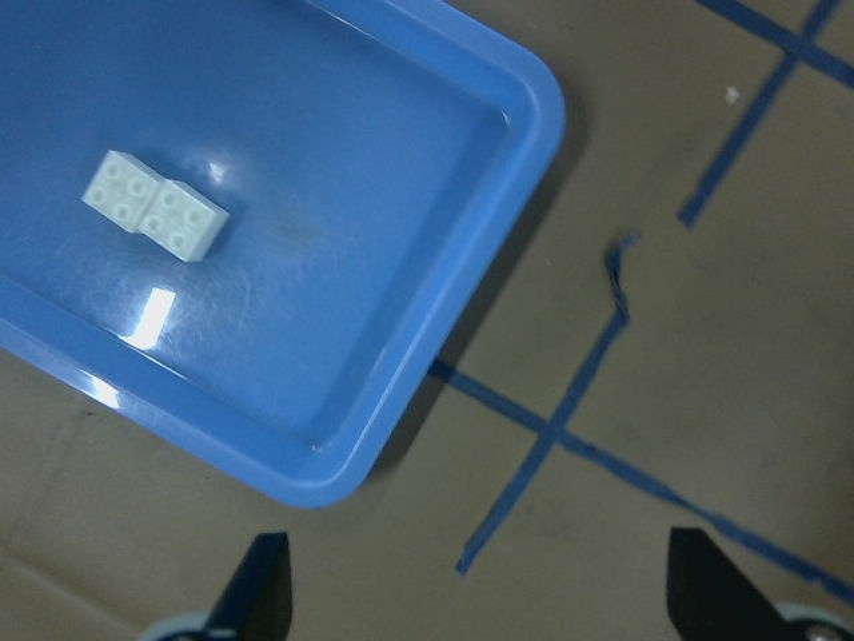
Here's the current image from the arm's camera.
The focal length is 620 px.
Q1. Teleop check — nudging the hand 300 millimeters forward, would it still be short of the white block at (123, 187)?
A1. no

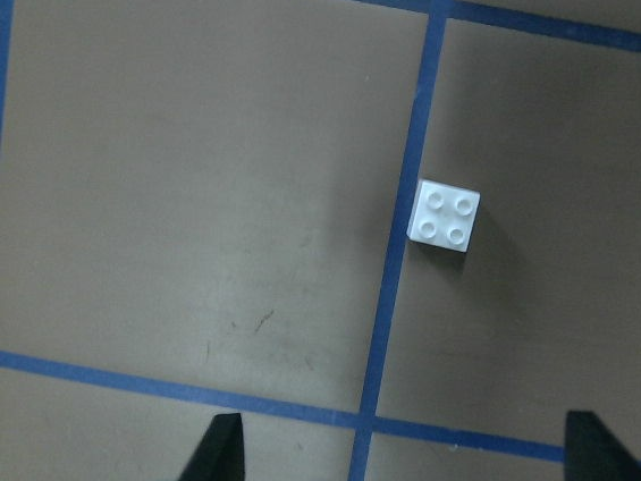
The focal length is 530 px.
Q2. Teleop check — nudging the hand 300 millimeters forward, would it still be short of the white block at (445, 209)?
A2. no

